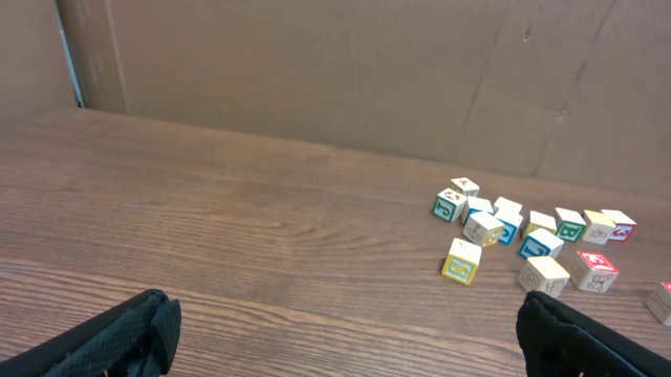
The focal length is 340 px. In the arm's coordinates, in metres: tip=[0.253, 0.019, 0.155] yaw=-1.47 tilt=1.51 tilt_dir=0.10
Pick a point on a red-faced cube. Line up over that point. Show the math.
Red-faced cube: at (592, 270)
Where the gripper would land: below the picture
Offset right in the picture: about 0.286 m
Offset up in the picture: about 0.198 m
Picture right, in the arm's axes = (cos(yaw), sin(yaw)) = (cos(-1.47), sin(-1.47)) = (0.101, -0.995)
Picture up, in the arm's axes = (-sin(yaw), cos(yaw)) = (0.995, 0.101)
Move = offset right * picture right + offset up * picture up = 0.286 * (0.101, -0.995) + 0.198 * (0.995, 0.101) = (0.226, -0.265) m
Goal = tip + move = (0.253, 0.019) + (0.226, -0.265) = (0.479, -0.246) m
Distance to move = sqrt(0.226^2 + (-0.265)^2) = 0.348 m
Lined up before the move (within 0.02 m)? 0.348 >= 0.02, so no
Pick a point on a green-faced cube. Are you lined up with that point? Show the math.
Green-faced cube: at (448, 205)
Where the gripper would land: below the picture
Offset right in the picture: about 0.162 m
Offset up in the picture: about 0.303 m
Picture right, in the arm's axes = (cos(yaw), sin(yaw)) = (cos(-1.47), sin(-1.47)) = (0.101, -0.995)
Picture up, in the arm's axes = (-sin(yaw), cos(yaw)) = (0.995, 0.101)
Move = offset right * picture right + offset up * picture up = 0.162 * (0.101, -0.995) + 0.303 * (0.995, 0.101) = (0.318, -0.131) m
Goal = tip + move = (0.253, 0.019) + (0.318, -0.131) = (0.571, -0.112) m
Distance to move = sqrt(0.318^2 + (-0.131)^2) = 0.344 m
Lined up (within 0.02 m)? 0.344 >= 0.02, so no
